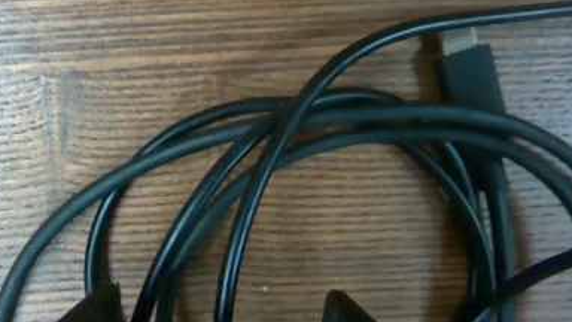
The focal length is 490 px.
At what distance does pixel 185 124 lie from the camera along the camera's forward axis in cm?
11.0

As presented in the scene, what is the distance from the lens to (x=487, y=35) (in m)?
0.122

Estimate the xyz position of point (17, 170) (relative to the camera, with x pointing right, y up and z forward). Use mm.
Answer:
(-62, -2, 105)

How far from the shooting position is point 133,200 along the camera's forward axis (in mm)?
112

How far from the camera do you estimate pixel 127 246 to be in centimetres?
11.3

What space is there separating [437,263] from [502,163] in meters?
0.030

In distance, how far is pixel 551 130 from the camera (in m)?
0.130

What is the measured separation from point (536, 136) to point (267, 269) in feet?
0.235

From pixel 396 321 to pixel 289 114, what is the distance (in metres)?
0.063

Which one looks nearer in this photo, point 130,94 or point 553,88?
point 130,94

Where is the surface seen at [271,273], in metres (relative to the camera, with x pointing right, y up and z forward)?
(-0.004, -0.028, 0.121)

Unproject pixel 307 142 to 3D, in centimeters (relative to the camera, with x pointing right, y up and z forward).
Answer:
(0.5, 0.4, 11.2)

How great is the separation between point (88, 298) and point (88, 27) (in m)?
0.059

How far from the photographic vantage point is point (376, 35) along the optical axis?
0.368 feet

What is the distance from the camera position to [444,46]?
0.119m

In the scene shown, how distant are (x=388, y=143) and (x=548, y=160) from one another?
4.3 centimetres

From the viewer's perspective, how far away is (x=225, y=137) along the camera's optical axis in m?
0.110

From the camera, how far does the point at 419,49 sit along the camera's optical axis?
119 millimetres

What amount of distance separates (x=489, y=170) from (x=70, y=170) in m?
0.100

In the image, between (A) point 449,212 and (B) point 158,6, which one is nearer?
(B) point 158,6
